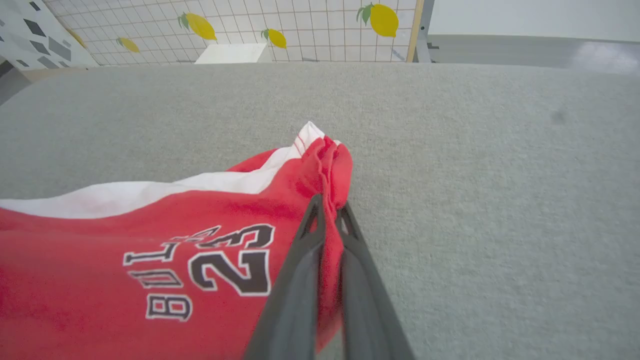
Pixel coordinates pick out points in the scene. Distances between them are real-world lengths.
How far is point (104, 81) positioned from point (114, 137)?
17.0 cm

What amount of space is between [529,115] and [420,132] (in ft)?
0.352

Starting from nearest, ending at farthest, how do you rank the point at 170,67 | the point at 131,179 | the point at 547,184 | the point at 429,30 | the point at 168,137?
the point at 547,184
the point at 131,179
the point at 168,137
the point at 170,67
the point at 429,30

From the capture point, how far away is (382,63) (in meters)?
0.301

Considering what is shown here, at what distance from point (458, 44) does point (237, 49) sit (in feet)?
2.516

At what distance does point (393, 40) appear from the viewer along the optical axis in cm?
72.4

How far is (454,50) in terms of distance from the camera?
87.6cm

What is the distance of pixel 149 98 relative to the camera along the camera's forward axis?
0.311 m

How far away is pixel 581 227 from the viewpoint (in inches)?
6.40

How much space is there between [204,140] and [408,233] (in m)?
0.209

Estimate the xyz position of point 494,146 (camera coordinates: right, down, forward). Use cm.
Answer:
(15.0, -2.8, 20.7)

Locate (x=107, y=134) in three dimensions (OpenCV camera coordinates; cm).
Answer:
(-24.3, -5.2, 27.6)

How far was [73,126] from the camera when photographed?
0.972 feet

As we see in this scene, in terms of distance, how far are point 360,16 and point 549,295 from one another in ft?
2.500

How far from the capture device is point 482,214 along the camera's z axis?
17.3cm

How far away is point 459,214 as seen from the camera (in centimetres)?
17.5

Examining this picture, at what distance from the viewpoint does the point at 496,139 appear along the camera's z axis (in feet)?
0.693

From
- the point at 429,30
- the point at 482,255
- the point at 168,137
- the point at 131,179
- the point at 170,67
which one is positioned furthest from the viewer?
the point at 429,30

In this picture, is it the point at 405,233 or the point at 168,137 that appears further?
the point at 168,137

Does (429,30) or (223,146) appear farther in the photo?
(429,30)

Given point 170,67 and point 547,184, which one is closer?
point 547,184

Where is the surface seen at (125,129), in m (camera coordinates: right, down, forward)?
(-0.222, -0.057, 0.276)

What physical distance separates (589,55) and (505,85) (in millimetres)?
961
